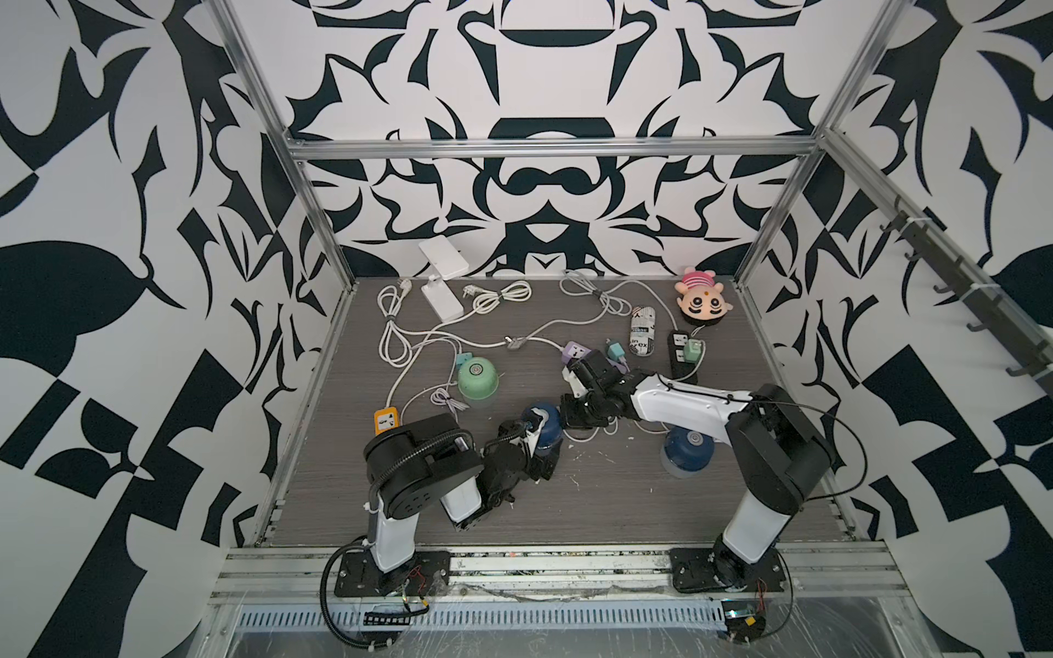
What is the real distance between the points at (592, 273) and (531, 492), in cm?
66.3
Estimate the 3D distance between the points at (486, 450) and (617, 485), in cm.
32.6
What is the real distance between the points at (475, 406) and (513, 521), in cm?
25.9
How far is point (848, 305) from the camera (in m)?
0.86
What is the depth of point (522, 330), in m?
1.09
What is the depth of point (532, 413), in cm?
79.4
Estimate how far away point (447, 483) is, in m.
0.50
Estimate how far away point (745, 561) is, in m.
0.64
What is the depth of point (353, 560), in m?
0.76
